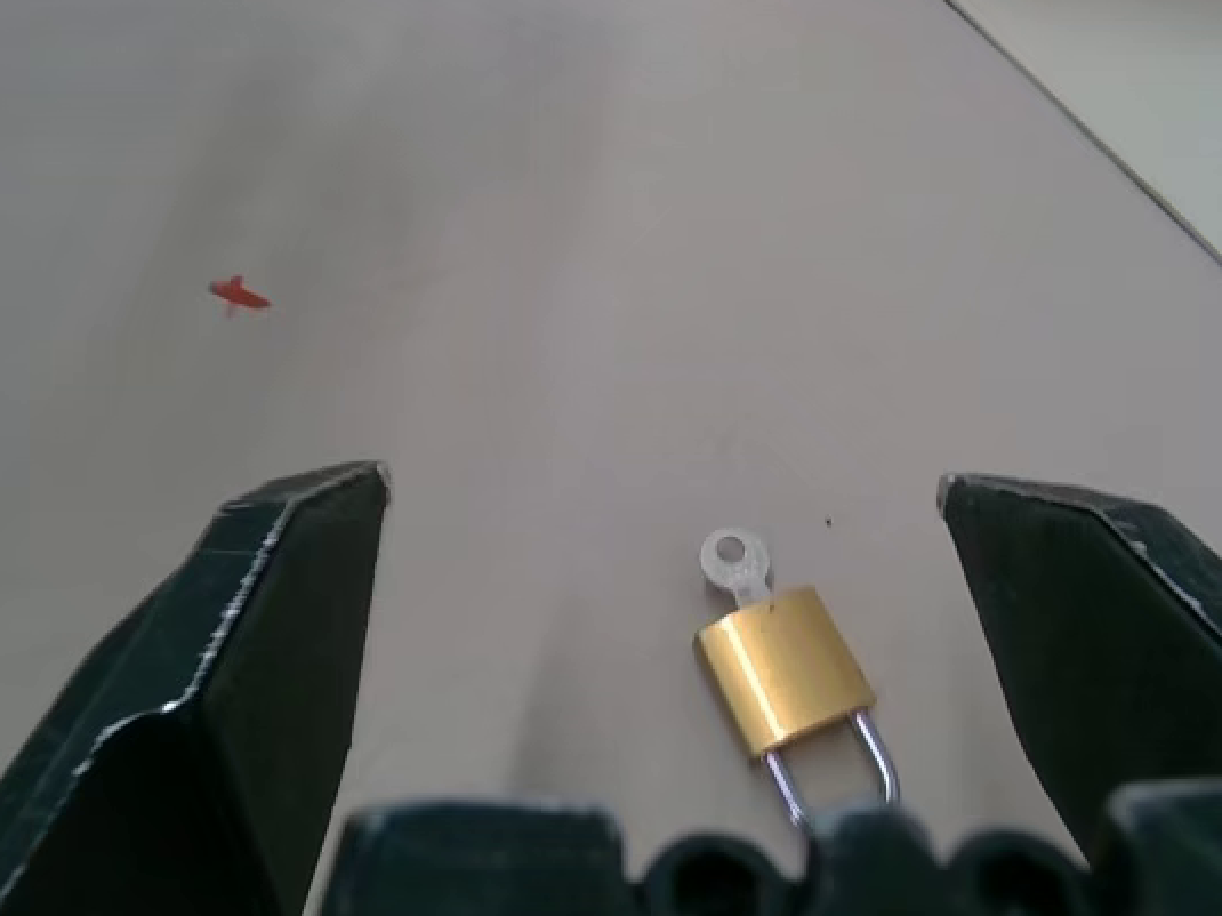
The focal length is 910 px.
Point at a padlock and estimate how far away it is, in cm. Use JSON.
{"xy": [789, 679], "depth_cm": 15.1}
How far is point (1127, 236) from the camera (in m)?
0.223
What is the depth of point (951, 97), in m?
0.253
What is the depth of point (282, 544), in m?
0.070
